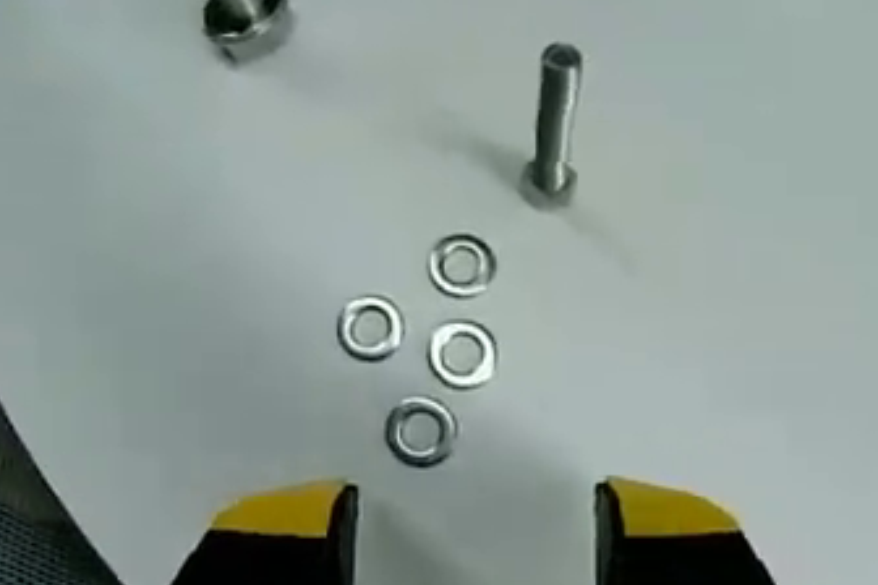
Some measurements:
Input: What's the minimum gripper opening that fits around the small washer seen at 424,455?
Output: 20mm
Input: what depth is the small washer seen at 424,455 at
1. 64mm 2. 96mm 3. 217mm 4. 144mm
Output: 4
